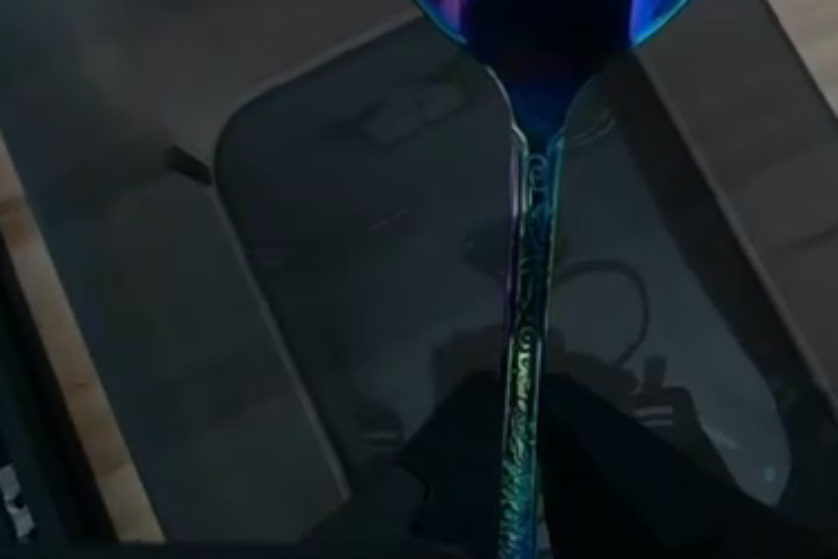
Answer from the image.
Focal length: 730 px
[request] aim check on the iridescent purple-blue spoon at (530,12), tolerance 0.038 m
[reply] No.
